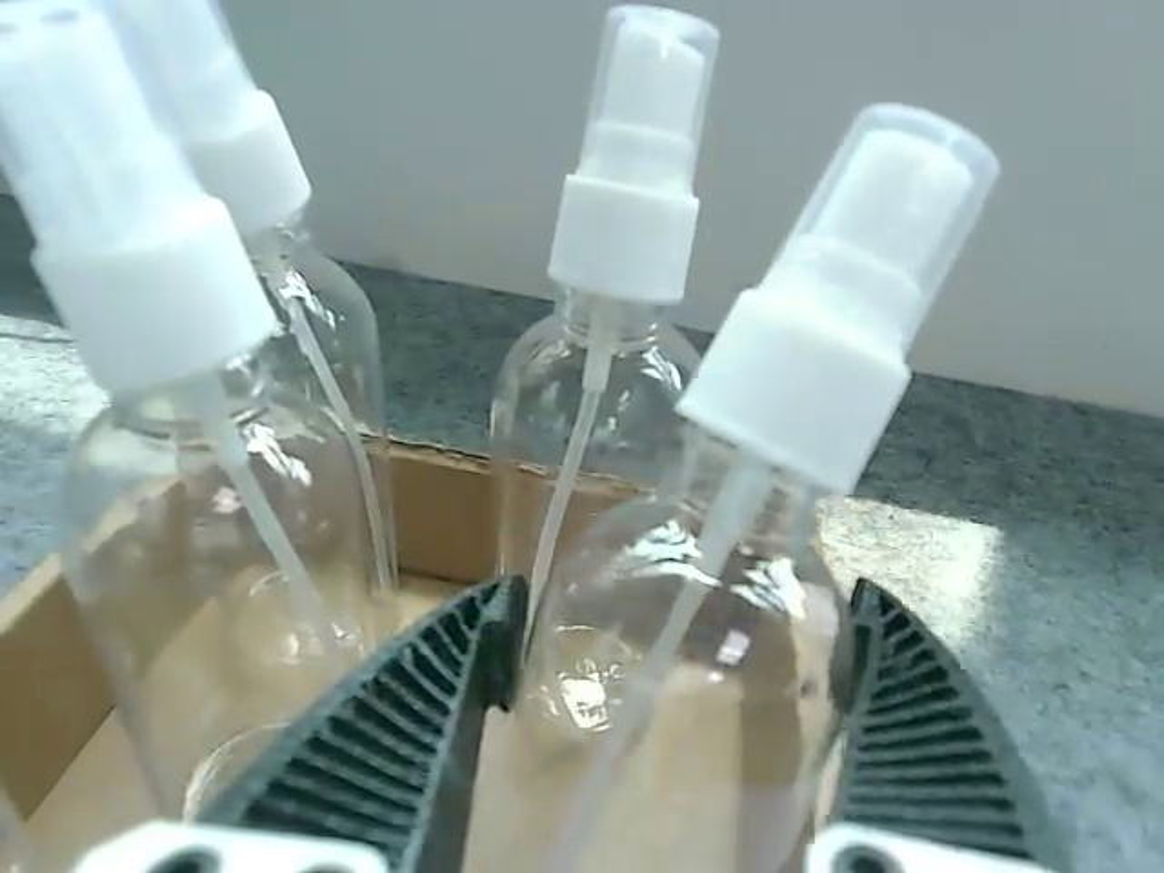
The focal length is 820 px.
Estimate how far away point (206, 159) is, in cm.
12.8
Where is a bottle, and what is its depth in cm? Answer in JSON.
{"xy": [592, 382], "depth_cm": 13.9}
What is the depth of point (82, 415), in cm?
26.5
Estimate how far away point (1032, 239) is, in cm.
30.9
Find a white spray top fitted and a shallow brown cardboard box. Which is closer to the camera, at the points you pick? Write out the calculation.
White spray top fitted: at (139, 259), depth ≈ 9.2 cm
Shallow brown cardboard box: at (70, 777), depth ≈ 16.5 cm
Compare the depths: 9.2 < 16.5
Closer: white spray top fitted
